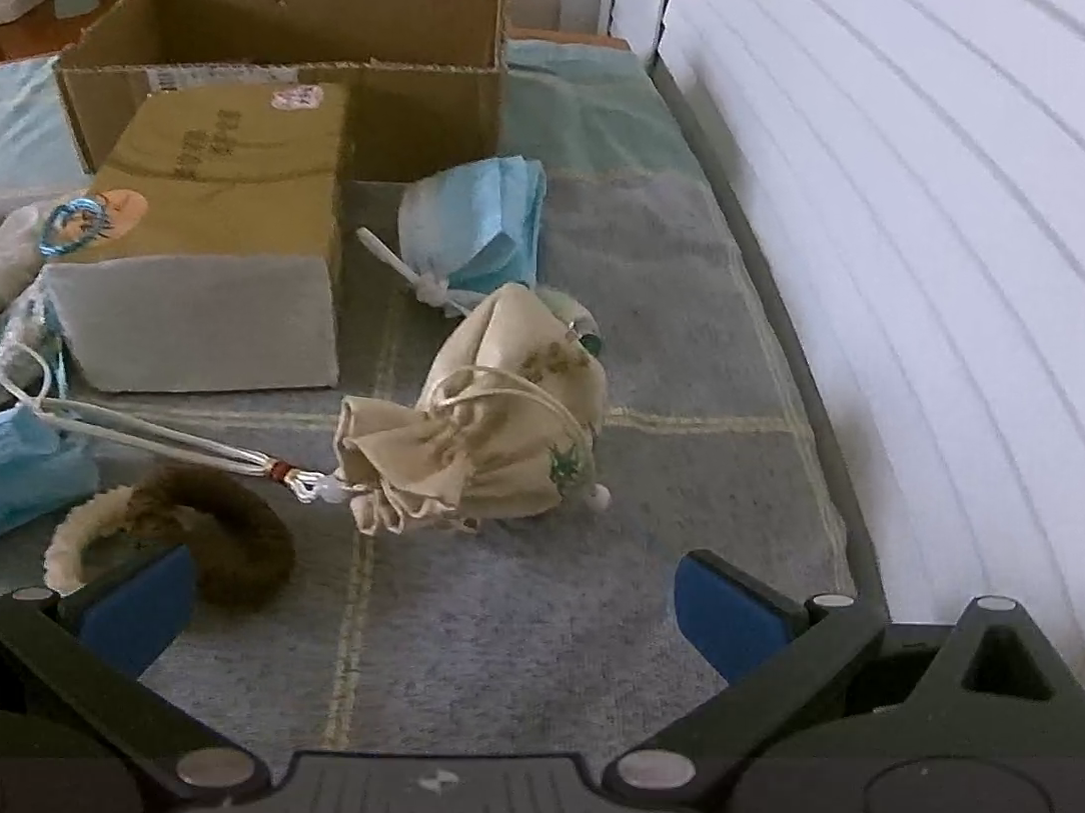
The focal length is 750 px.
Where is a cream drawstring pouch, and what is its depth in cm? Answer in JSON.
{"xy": [494, 415], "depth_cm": 18.3}
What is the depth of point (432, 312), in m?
0.285
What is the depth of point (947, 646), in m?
0.068
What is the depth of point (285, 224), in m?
0.227
